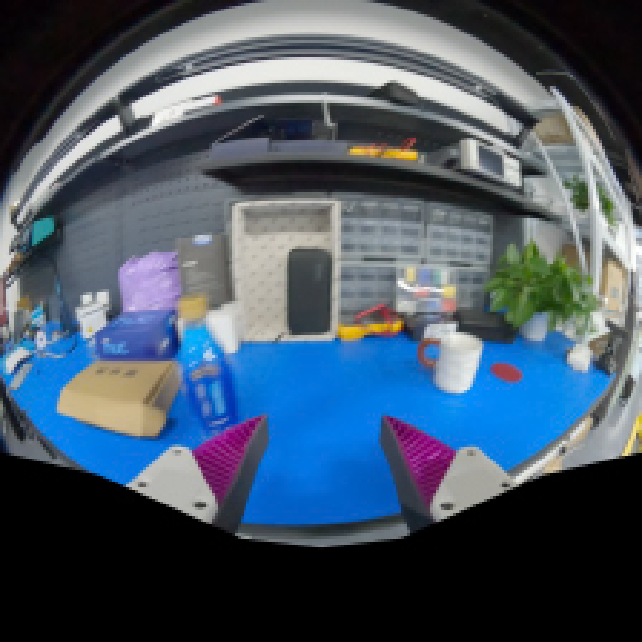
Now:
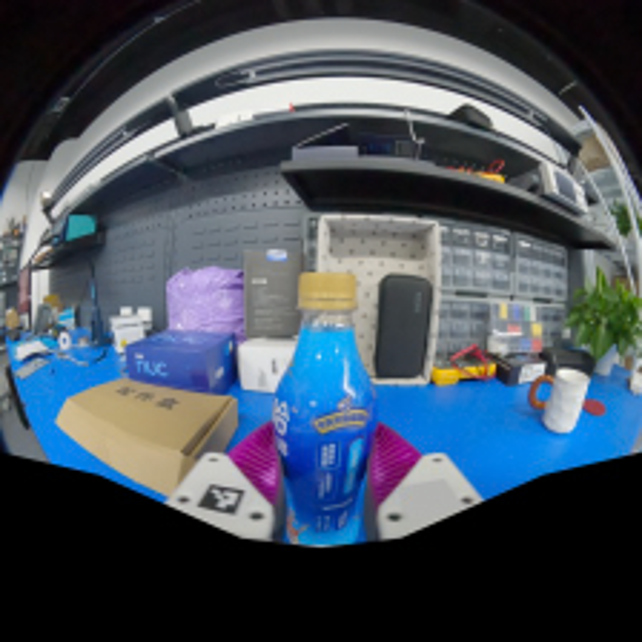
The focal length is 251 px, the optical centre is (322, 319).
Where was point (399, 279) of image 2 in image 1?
[302, 253]
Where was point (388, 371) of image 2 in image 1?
[300, 328]
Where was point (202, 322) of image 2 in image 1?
[149, 302]
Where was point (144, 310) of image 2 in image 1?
[102, 294]
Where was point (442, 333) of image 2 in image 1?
[351, 294]
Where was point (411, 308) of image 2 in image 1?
[313, 277]
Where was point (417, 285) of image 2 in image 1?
[317, 257]
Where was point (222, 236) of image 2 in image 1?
[161, 219]
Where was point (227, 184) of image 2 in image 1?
[165, 171]
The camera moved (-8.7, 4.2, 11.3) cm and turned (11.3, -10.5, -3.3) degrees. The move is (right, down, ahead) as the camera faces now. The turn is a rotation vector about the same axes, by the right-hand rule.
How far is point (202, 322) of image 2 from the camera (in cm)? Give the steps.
Same point in image 1: (149, 302)
Lens distortion: too large to triangulate
Depth by eye ≈ 54.0 cm
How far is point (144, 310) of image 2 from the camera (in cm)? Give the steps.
Same point in image 1: (102, 294)
Lens distortion: too large to triangulate
Depth by eye ≈ 82.6 cm
